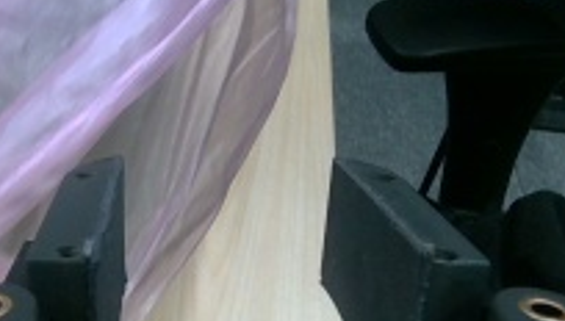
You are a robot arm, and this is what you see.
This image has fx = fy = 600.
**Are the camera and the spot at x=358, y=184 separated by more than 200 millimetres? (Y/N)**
N.

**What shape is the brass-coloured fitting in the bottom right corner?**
Round, like a ring

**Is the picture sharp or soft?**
It is rather soft and low in resolution, with some blur on the pink material.

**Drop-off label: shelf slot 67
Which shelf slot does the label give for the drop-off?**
Slot 67

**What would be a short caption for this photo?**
Gripper over a table with sheer pink plastic

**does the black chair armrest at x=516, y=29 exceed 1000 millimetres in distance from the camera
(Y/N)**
N.

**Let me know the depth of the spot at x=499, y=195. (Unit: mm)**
692 millimetres.

